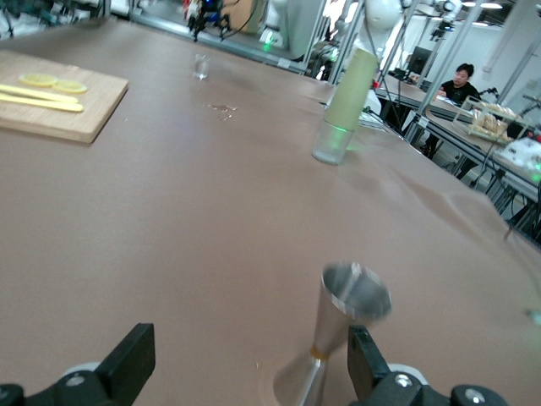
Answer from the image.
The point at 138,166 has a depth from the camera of 0.477 m.
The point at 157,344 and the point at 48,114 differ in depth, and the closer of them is the point at 157,344.
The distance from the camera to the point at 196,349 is 0.263 m.
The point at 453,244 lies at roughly 0.569 m from the camera.
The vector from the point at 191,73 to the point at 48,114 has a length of 0.658 m.
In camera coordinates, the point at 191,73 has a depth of 1.071 m.
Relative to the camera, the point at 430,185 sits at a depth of 0.818 m.
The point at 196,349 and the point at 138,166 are 0.307 m apart.
